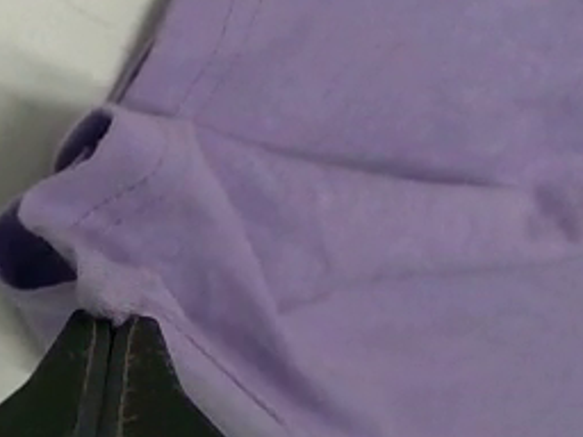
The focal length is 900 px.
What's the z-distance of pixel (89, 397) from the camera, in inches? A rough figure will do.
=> Depth: 4 in.
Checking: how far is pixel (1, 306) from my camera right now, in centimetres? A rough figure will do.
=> Maybe 17 cm.
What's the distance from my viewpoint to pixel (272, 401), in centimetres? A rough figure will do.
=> Looks like 23 cm.
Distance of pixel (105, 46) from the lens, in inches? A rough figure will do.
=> About 6 in from the camera.
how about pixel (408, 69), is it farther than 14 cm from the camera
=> yes
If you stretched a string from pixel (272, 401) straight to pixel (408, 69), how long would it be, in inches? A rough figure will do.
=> Somewhere around 3 in.
